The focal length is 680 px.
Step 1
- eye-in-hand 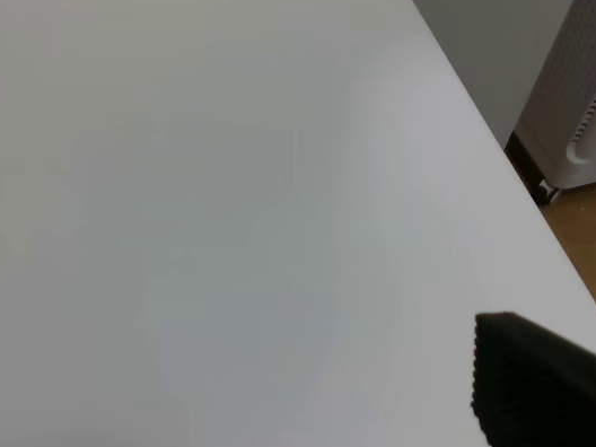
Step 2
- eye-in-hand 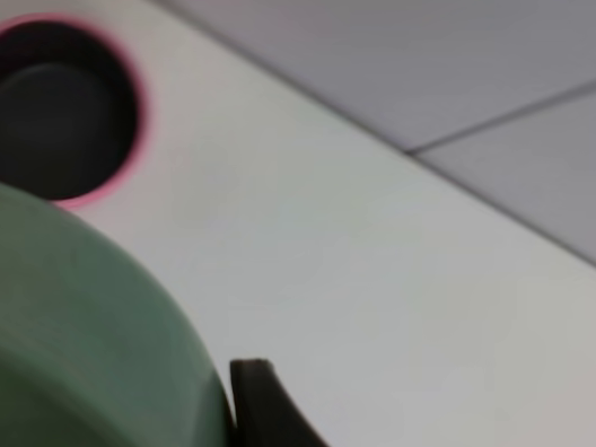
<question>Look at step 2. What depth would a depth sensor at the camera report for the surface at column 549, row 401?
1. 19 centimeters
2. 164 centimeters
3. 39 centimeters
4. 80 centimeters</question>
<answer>3</answer>
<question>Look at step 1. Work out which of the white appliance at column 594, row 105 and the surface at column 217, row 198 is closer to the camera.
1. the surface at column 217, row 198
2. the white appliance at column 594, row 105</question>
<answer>1</answer>
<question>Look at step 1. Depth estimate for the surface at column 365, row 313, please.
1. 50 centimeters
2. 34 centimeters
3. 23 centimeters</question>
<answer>2</answer>
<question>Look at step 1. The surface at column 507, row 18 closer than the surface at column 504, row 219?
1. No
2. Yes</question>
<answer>1</answer>
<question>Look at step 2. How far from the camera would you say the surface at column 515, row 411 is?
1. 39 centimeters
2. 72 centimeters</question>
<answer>1</answer>
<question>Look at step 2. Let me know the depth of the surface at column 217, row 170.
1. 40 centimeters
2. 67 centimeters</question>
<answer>1</answer>
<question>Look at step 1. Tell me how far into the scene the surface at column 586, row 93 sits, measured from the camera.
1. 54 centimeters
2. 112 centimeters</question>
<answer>2</answer>
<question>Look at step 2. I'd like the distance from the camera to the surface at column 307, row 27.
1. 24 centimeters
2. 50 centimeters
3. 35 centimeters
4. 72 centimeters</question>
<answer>3</answer>
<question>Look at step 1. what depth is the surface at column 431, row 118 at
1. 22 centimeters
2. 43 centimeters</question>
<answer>2</answer>
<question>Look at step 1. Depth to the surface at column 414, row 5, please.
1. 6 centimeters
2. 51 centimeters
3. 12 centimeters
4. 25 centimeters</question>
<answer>2</answer>
